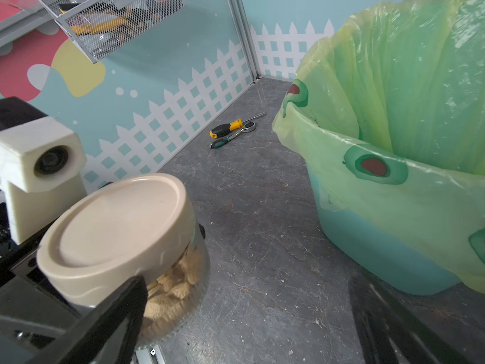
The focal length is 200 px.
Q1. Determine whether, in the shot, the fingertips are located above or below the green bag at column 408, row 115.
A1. below

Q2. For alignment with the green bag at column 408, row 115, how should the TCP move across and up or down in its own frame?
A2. 22.2 centimetres right, then 3.3 centimetres up

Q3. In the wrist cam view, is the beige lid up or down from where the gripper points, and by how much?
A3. 1.2 centimetres up

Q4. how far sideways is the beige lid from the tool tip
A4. 6.5 centimetres left

